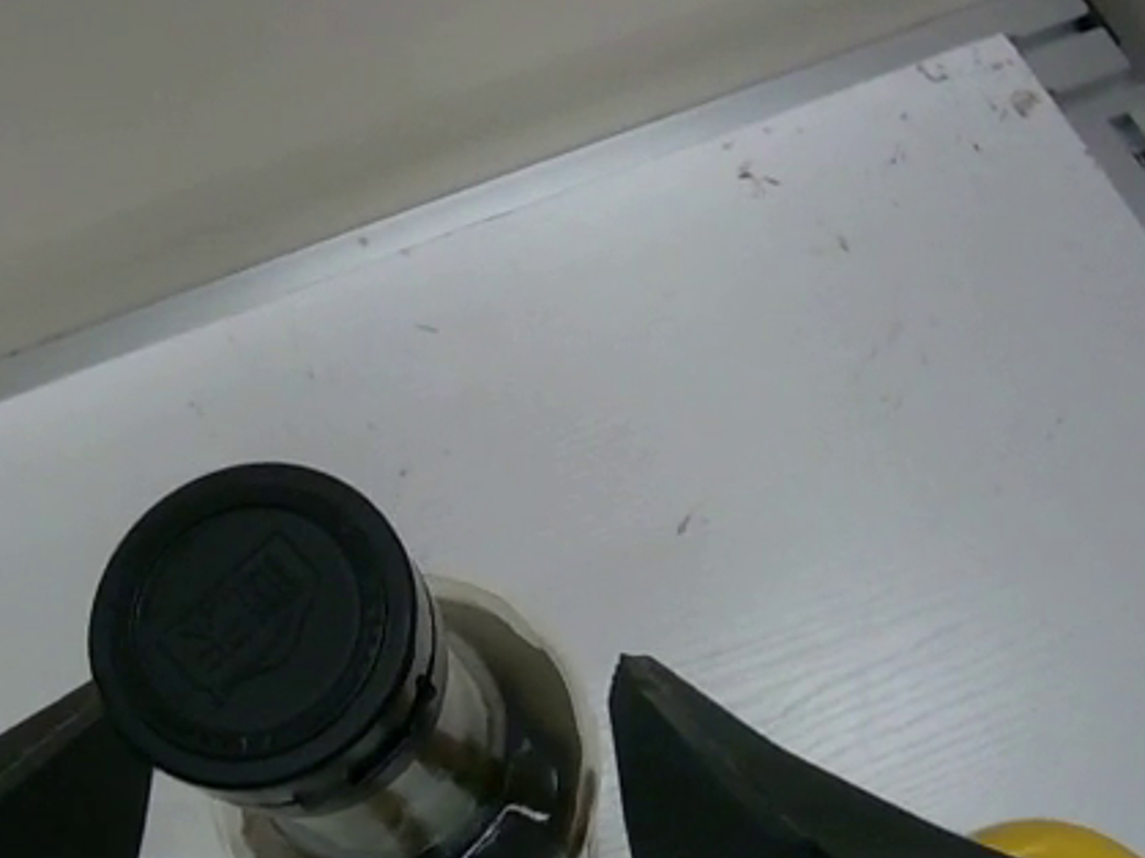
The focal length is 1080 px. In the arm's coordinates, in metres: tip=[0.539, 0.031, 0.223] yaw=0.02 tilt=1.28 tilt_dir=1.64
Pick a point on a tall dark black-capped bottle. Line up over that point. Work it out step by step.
Tall dark black-capped bottle: at (263, 627)
Where the gripper would land: (381, 686)
Error right in the image ≈ 0.001 m
Error up in the image ≈ -0.010 m, ignoring height (the point only appears above the landing spot because of the viewpoint)
Image right, in the arm's axes = (cos(yaw), sin(yaw)) = (cos(0.02), sin(0.02)) = (1.000, 0.020)
Image up, in the arm's axes = (-sin(yaw), cos(yaw)) = (-0.020, 1.000)
Move = error right × image right + error up × image up = 0.001 × (1.000, 0.020) + (-0.010) × (-0.020, 1.000) = (0.001, -0.010) m
Goal = tip + move = (0.539, 0.031) + (0.001, -0.010) = (0.540, 0.021) m
Distance to move = √(0.001² + (-0.010)²) = 0.010 m
Lined up already (within 0.02 m)? 0.010 < 0.02, so yes
